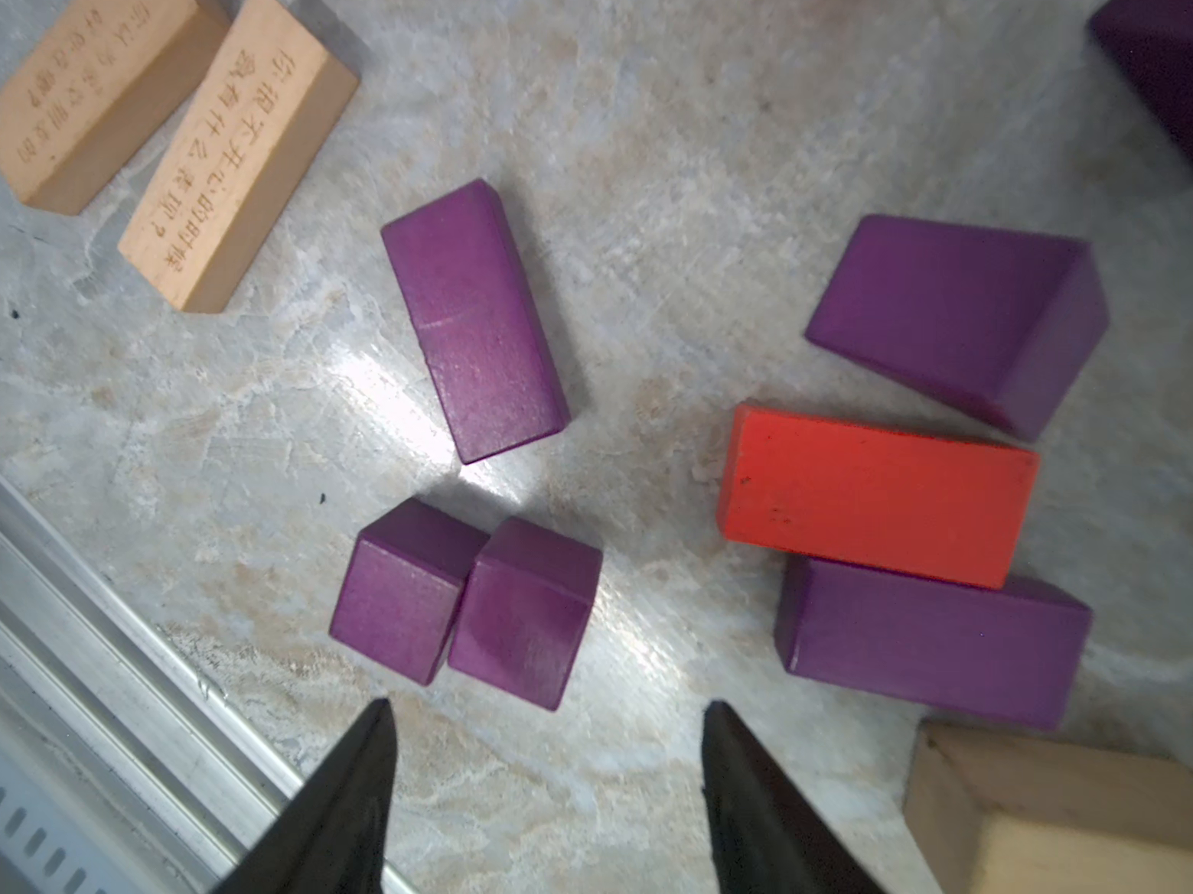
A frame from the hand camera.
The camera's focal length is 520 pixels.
**Question:** Scanning the image from right to left, is the red block at column 835, row 490 passed before the tan block at column 115, row 63? Format: JSON
**Answer:** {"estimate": "yes"}

**Question:** After a horizontal mirror of the image, is the tan block at column 115, row 63 found to the left or right of the purple brick at column 972, row 312? Format: JSON
**Answer:** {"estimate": "right"}

**Question:** To tow the red block at column 835, row 490 toward the nearer side edge of the picture, do you pull it left? Format: JSON
**Answer:** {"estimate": "no"}

